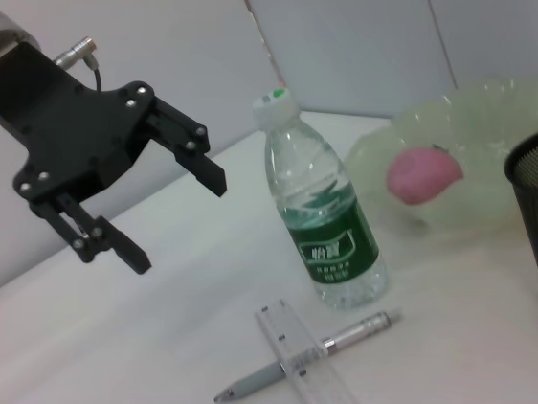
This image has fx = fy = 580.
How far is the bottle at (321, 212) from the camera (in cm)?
45.1
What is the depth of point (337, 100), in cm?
87.8
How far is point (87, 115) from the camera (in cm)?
36.2
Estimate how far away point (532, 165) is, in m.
0.362
